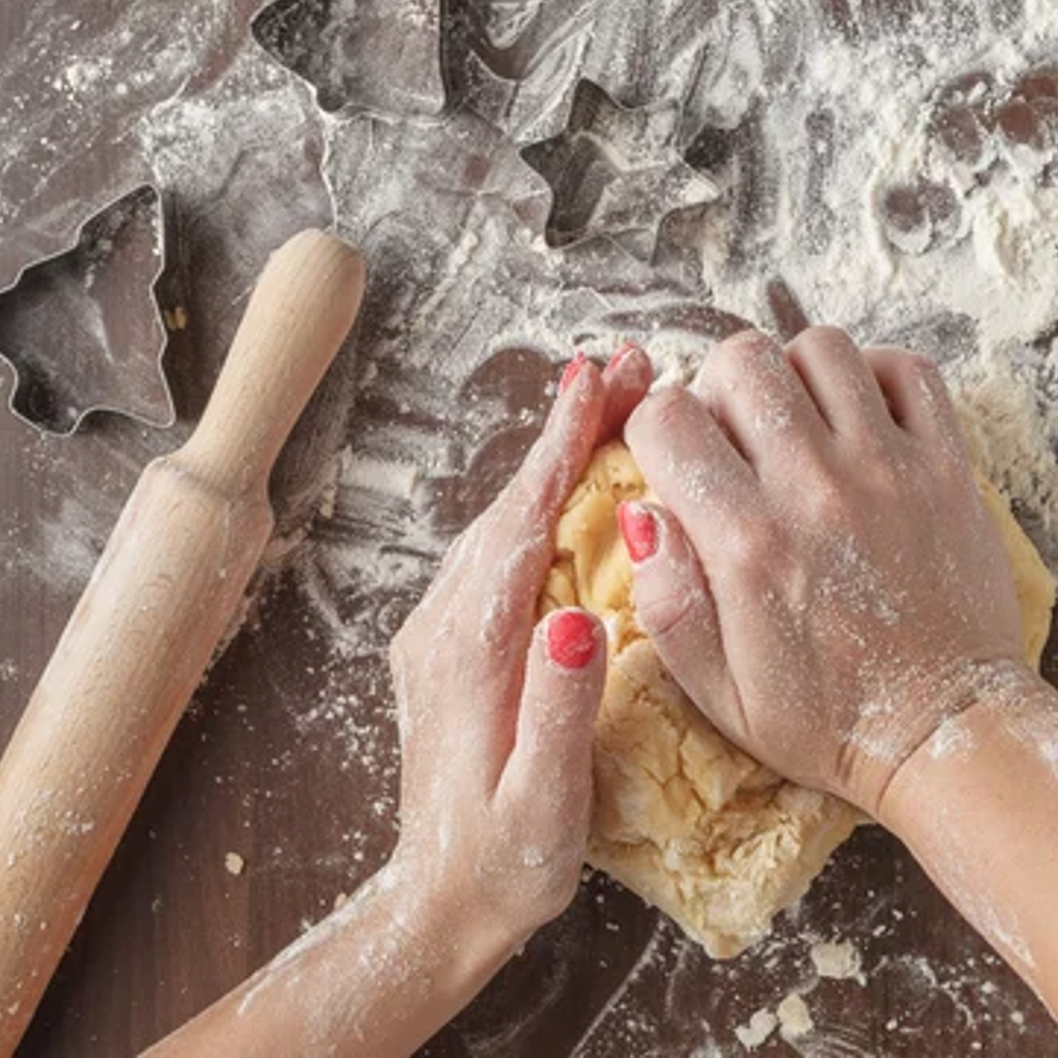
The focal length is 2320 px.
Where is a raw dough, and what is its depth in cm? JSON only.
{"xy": [687, 766], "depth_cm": 65.5}
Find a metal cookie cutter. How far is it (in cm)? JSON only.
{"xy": [86, 323], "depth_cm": 71.7}
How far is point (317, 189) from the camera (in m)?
0.721
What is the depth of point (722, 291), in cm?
71.8
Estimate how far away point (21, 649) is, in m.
0.712
